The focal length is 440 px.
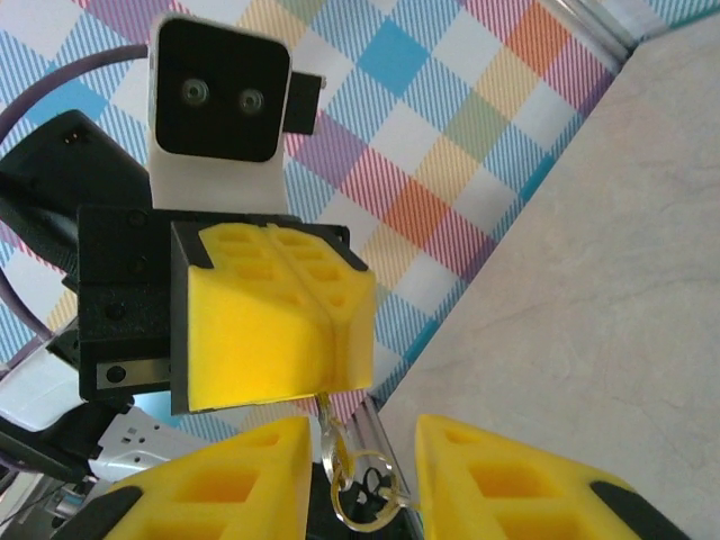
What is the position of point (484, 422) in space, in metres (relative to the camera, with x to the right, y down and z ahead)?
(0.144, 0.168, 0.489)

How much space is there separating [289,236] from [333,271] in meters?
0.025

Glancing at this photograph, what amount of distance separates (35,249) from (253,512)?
231 millimetres

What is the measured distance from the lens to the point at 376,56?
0.688m

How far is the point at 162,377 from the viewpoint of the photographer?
0.520 feet

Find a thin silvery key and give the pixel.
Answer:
(330, 411)

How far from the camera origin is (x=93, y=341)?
14.4cm

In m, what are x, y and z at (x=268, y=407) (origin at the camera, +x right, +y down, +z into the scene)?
(-0.146, 0.231, 0.748)

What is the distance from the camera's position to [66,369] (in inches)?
11.96

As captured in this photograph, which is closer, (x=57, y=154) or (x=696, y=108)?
(x=57, y=154)

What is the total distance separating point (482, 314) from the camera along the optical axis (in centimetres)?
62.1

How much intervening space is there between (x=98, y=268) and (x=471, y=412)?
46.7 cm

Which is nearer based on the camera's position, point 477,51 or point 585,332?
point 585,332

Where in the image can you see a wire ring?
(366, 501)

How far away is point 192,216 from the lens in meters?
0.150

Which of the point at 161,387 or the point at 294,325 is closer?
the point at 294,325

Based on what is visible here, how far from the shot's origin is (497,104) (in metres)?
0.732

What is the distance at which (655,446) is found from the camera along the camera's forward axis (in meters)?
0.320

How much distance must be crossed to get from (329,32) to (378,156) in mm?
201
